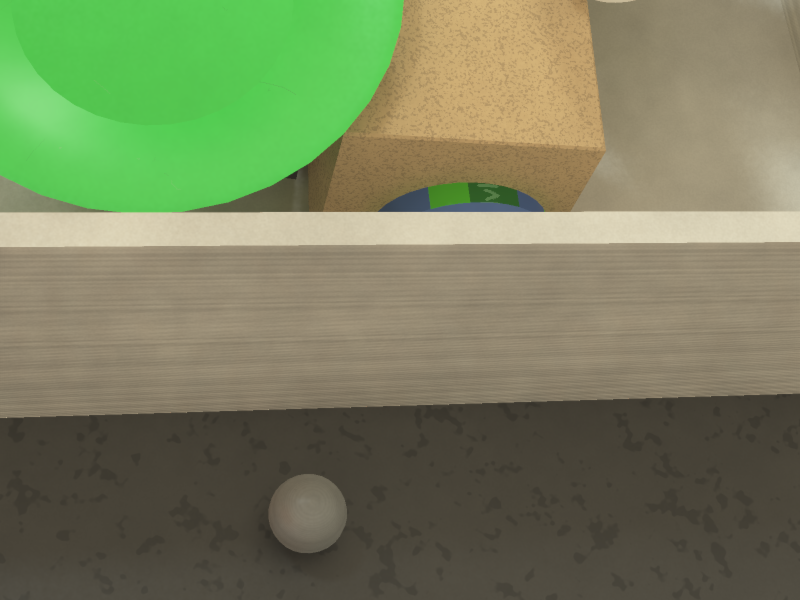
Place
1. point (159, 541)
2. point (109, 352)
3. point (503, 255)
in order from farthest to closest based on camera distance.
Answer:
point (159, 541)
point (109, 352)
point (503, 255)

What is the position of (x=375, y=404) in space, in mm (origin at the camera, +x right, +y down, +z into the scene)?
(-8, 36, 481)

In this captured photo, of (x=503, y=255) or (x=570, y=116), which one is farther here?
(x=570, y=116)

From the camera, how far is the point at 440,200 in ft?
1.482

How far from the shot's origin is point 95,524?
448 mm

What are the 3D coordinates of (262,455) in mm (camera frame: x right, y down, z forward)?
(-46, 52, 468)

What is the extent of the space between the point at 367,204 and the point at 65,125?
0.336ft

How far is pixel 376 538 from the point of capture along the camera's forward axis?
0.463 metres

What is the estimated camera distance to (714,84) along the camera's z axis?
56.7cm

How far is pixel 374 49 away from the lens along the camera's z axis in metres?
0.425

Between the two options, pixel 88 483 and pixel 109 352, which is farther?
pixel 88 483

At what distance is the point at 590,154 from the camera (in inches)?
17.37

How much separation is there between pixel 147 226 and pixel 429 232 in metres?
0.075

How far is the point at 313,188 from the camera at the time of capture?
0.496 m

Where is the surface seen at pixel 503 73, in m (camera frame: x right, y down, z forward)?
(0.033, -0.072, 0.445)

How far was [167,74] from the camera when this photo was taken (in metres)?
0.430

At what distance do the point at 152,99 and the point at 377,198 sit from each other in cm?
8.1

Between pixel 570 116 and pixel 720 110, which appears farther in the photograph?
pixel 720 110

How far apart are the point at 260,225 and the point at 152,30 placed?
10.0 centimetres

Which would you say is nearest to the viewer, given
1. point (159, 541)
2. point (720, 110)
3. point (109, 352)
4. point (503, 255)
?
point (503, 255)

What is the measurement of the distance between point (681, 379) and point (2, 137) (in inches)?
9.49

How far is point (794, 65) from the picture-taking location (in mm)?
579

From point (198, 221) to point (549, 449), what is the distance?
176 mm
